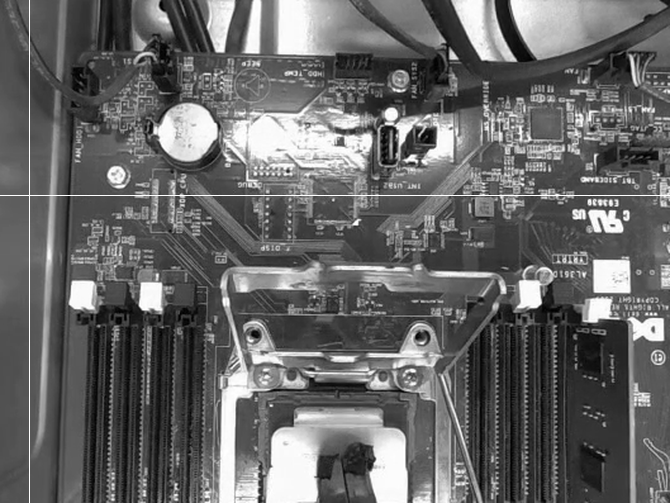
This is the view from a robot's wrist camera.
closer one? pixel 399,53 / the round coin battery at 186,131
The round coin battery at 186,131.
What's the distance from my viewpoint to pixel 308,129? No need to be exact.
17 centimeters.
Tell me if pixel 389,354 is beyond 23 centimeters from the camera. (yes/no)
No.
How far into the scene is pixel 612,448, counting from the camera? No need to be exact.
14 centimeters.
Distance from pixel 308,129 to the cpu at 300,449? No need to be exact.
11 centimeters.
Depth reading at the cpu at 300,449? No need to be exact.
15 centimeters.
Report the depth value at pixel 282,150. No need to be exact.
17 centimeters.
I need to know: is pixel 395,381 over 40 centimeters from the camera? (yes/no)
No.
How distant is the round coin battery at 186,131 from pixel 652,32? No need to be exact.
16 centimeters.
